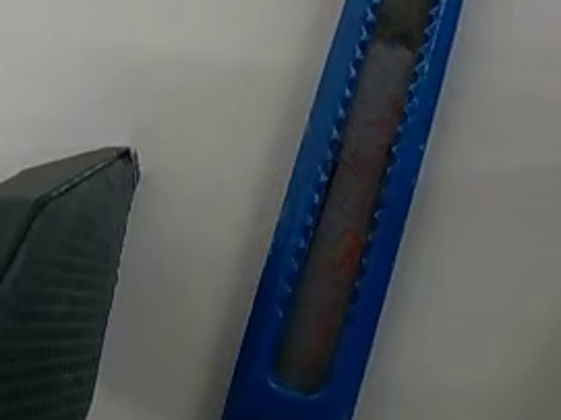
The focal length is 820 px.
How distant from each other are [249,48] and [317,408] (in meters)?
0.048

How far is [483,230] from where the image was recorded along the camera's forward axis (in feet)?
0.330

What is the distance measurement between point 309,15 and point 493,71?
0.085 ft

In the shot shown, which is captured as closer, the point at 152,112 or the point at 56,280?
the point at 56,280

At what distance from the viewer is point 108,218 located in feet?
0.285

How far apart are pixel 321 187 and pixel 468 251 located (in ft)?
0.065

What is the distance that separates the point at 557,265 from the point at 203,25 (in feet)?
0.183

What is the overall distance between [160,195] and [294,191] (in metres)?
0.019

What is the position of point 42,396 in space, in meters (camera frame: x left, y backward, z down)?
(0.021, -0.077, 0.016)

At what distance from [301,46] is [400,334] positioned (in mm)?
40

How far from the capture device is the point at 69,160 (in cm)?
9.1

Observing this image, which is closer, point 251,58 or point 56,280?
point 56,280

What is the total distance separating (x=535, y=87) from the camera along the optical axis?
0.340ft

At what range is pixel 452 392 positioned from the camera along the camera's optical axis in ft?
0.317

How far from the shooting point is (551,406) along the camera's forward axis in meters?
0.095

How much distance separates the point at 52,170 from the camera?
0.087m

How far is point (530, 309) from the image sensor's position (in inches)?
3.86

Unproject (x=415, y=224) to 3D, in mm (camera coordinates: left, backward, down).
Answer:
(-16, -101, 2)

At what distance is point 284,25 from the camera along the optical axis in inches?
4.33

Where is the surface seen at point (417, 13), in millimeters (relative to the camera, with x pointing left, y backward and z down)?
(-17, -102, -25)
